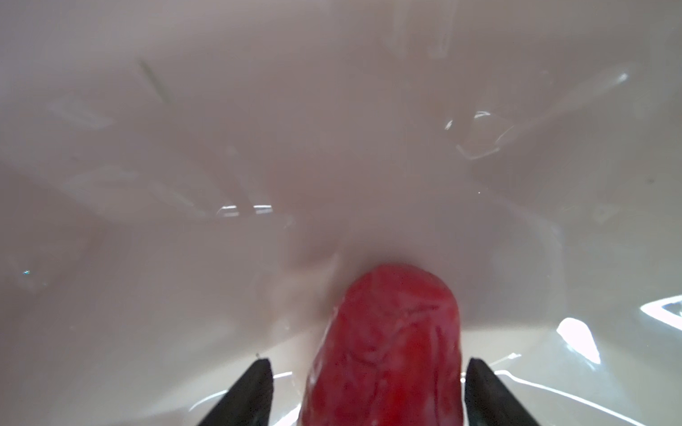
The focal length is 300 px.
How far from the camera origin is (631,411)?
0.308 ft

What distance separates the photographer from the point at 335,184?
0.08 meters

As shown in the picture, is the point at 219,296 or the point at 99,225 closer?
the point at 99,225

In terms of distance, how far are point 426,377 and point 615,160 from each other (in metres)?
0.07

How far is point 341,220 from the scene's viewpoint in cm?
8.6

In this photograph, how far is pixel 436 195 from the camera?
7.9 cm

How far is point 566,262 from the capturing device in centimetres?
8.3

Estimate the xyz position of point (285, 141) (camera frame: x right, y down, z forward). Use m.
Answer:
(-0.012, -0.015, 0.067)

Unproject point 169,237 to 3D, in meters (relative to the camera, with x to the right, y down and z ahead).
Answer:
(-0.042, 0.006, 0.079)

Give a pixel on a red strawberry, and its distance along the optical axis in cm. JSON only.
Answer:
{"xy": [384, 388], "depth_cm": 7.8}

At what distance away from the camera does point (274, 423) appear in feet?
0.39

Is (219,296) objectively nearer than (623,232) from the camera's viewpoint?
No

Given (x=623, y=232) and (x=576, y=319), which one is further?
(x=576, y=319)

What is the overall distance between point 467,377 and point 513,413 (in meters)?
0.02

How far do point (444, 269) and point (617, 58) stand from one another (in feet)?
0.20

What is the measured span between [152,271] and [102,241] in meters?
0.01

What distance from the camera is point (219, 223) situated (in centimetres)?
8.1

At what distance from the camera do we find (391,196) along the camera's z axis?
3.16 inches
